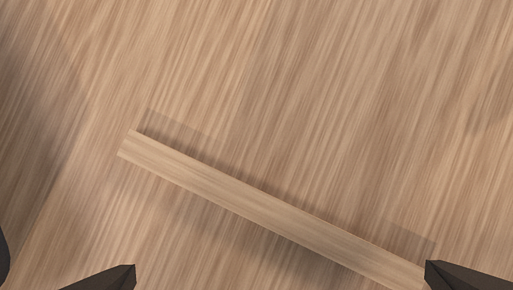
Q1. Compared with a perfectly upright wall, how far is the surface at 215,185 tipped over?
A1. About 90°

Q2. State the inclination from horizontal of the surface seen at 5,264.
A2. About 90°

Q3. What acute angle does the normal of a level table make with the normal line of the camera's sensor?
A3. About 6°

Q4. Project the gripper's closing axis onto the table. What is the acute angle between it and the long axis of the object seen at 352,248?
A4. About 26°

